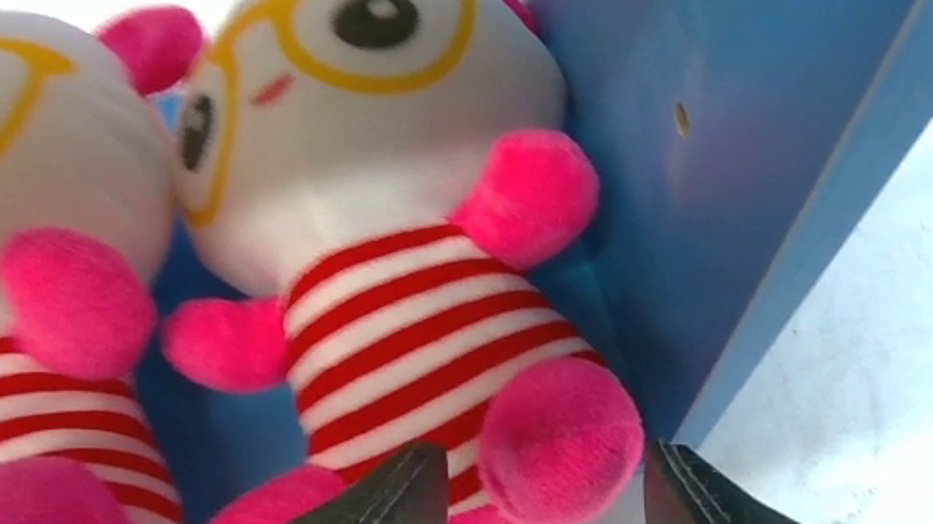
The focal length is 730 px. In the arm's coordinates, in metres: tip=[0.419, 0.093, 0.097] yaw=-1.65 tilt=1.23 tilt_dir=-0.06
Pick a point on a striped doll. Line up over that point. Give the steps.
Striped doll: at (393, 284)
Where the gripper would land: (533, 453)
Gap right in the image: about -0.036 m
Gap up in the image: about 0.045 m
Image right, in the arm's axes = (cos(yaw), sin(yaw)) = (cos(-1.65), sin(-1.65)) = (-0.079, -0.997)
Image up, in the arm's axes = (-sin(yaw), cos(yaw)) = (0.997, -0.079)
Move = gap right * image right + gap up * image up = -0.036 * (-0.079, -0.997) + 0.045 * (0.997, -0.079) = (0.048, 0.032) m
Goal = tip + move = (0.419, 0.093) + (0.048, 0.032) = (0.467, 0.125) m
Distance to move = sqrt(0.048^2 + 0.032^2) = 0.058 m
Lined up before the move (within 0.02 m)? 0.058 >= 0.02, so no
